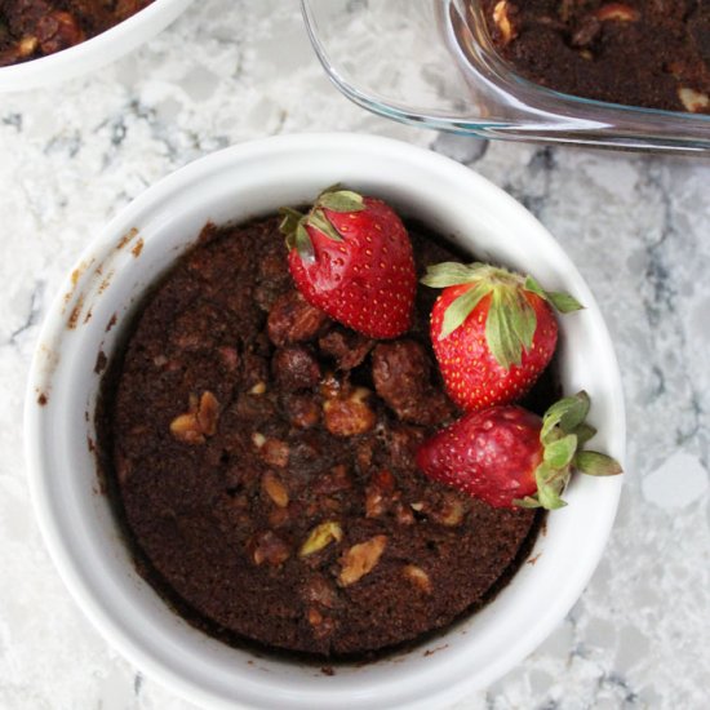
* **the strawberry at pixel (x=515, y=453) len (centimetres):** 3
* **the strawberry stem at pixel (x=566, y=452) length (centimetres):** 2
